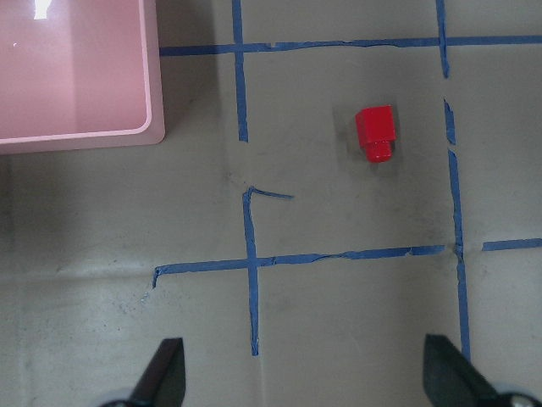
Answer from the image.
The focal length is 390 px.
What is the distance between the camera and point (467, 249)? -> 0.45 m
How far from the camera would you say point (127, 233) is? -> 0.43 m
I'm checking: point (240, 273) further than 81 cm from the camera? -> no
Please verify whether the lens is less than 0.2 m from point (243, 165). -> no
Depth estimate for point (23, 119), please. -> 0.42 m
